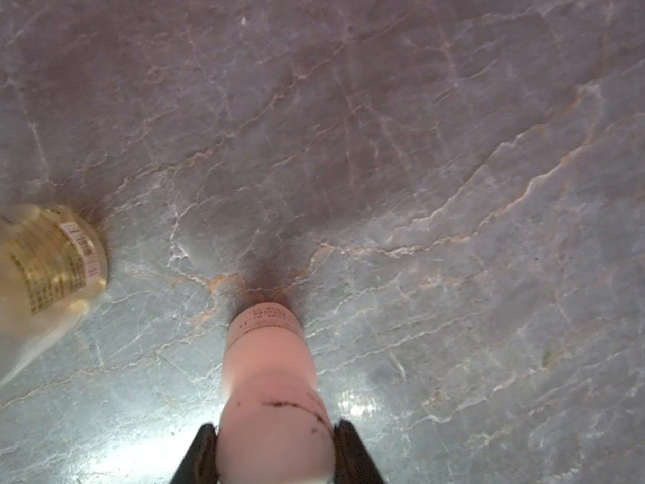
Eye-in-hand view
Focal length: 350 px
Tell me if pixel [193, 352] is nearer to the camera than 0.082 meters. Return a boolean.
false
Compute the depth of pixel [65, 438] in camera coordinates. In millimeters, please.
143 millimeters
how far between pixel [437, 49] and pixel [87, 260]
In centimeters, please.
16.3 centimeters
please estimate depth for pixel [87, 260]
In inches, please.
4.6 inches
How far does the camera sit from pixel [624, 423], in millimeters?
207 millimeters
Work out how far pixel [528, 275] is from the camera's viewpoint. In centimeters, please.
18.2 centimeters
